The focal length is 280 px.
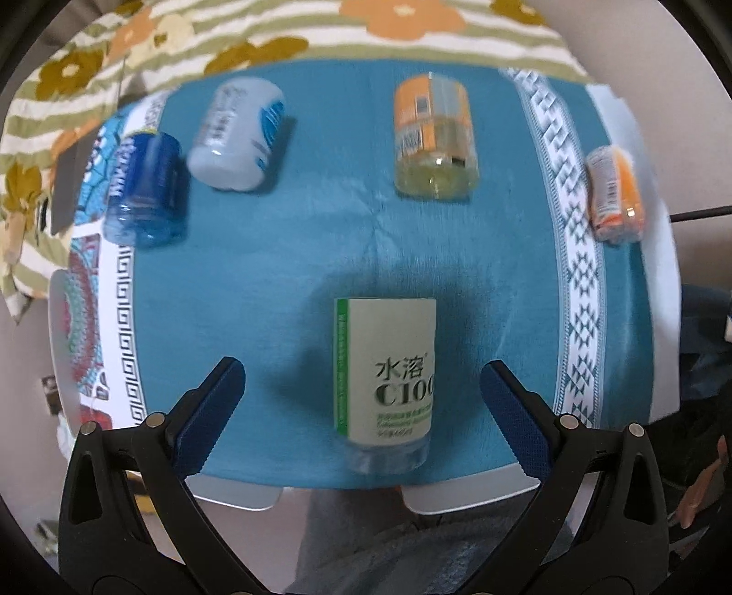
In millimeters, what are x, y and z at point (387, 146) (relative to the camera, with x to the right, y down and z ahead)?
(20, -109, 211)

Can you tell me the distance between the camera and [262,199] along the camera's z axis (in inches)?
8.10

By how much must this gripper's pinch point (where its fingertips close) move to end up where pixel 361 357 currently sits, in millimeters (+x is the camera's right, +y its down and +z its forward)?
(-1, 5, 11)

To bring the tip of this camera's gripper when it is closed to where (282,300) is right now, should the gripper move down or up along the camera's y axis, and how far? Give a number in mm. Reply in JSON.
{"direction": "up", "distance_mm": 20}

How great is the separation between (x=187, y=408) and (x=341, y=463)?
167mm

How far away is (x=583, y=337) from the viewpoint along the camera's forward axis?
0.204 m

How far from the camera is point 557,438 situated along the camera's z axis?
0.057 meters

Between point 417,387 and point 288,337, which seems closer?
point 417,387

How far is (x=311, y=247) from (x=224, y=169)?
0.280ft

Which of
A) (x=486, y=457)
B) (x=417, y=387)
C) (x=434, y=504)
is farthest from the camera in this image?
(x=486, y=457)

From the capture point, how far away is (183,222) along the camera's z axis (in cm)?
20.4

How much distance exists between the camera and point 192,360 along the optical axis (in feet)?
0.646

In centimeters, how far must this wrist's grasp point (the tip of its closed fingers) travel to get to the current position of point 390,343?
1.8

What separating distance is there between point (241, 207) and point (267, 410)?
0.532 feet

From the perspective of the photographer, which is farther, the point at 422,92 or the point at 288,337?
the point at 288,337

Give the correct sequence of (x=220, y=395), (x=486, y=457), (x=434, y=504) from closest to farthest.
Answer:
(x=220, y=395) < (x=434, y=504) < (x=486, y=457)

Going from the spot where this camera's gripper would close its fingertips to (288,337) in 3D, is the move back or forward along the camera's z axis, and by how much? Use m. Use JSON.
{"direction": "forward", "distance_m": 0.070}

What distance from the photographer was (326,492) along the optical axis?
0.188m

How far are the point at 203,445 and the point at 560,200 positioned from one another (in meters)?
0.306

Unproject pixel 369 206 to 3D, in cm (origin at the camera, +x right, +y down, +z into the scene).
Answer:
(0.5, -5.5, 20.7)

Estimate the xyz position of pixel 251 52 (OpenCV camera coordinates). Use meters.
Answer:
(-0.234, -0.479, 0.413)

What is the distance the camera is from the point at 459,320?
20.3 centimetres

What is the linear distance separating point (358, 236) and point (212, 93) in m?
0.223

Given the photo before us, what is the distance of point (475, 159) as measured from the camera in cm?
15.9

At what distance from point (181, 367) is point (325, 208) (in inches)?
7.10

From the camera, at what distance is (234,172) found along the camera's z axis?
16.9cm

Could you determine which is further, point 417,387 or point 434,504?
point 434,504
